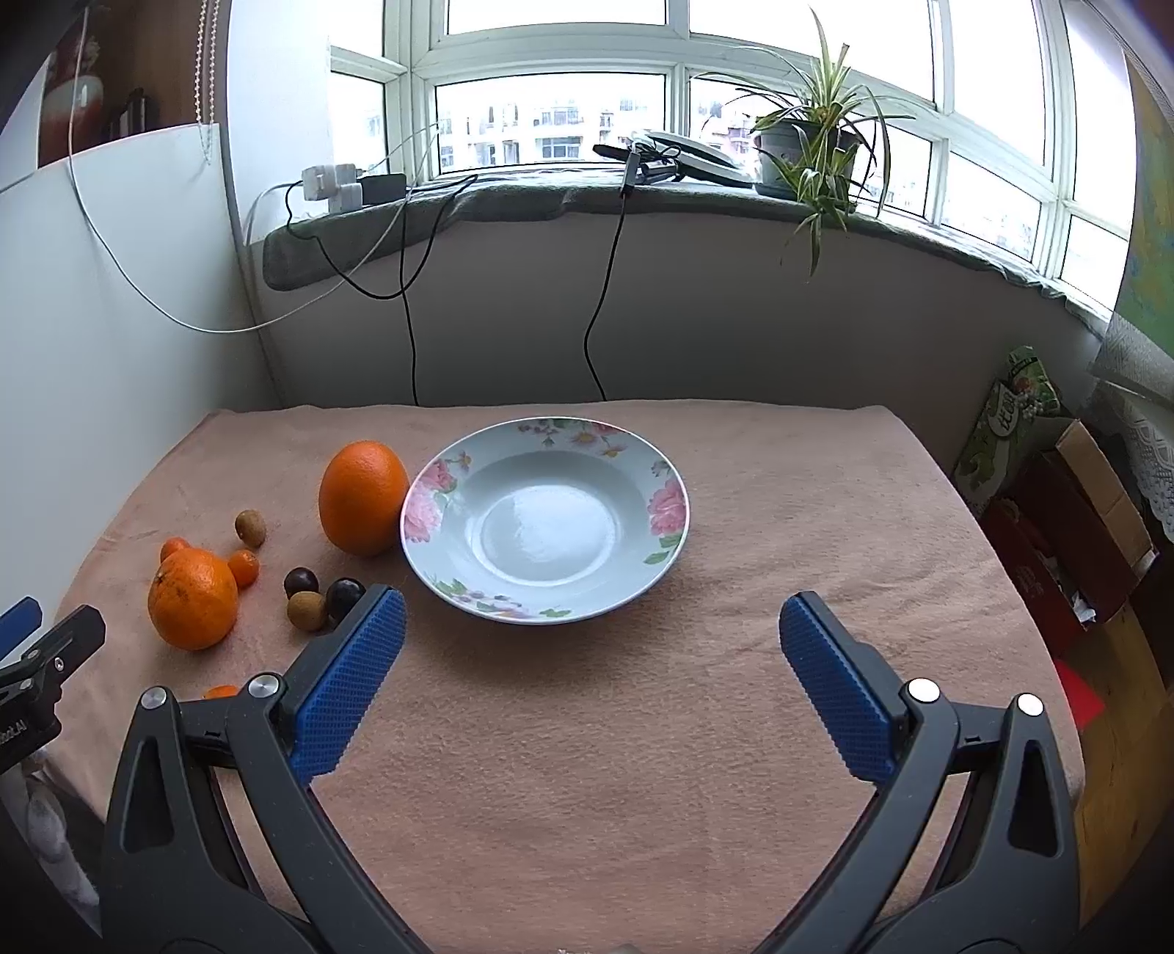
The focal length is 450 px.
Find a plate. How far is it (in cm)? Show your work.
Location: (536, 521)
Edge pixels: (400, 521), (688, 521)
Span in pixels = 688 − 400 = 288 px
Actual span ≈ 17.7 cm
Depth = focal length × actual span / span in pixels = 450 × 17.7 / 288 = 27.7 cm
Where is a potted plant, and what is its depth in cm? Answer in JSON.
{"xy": [808, 140], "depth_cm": 34.7}
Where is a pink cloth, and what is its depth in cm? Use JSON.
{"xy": [633, 773], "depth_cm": 17.1}
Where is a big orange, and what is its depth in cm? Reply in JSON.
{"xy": [365, 481], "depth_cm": 25.5}
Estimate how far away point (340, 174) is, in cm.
43.5
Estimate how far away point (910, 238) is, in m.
0.427
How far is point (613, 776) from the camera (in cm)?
17.0
